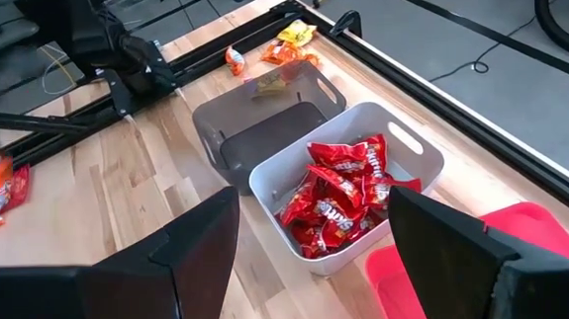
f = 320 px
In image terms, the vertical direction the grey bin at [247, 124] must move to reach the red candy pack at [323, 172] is down.
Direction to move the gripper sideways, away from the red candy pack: left.
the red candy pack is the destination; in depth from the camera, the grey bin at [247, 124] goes closer
